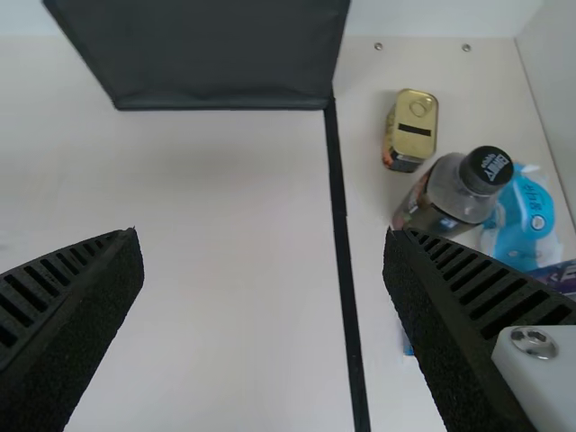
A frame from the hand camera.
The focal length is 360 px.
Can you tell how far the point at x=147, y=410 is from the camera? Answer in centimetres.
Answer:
Maybe 37.1 cm.
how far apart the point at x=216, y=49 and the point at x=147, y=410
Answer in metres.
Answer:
I'd say 0.404 m.
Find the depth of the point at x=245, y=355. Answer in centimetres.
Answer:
39.4 cm.
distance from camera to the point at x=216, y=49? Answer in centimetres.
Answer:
Approximately 40.1 cm.
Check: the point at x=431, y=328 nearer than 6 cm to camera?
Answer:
No
